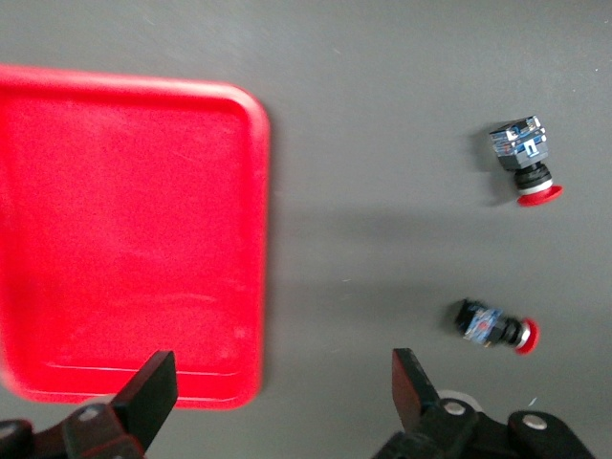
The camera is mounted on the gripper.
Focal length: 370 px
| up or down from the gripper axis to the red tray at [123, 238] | up |
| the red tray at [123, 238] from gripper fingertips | 281 mm |
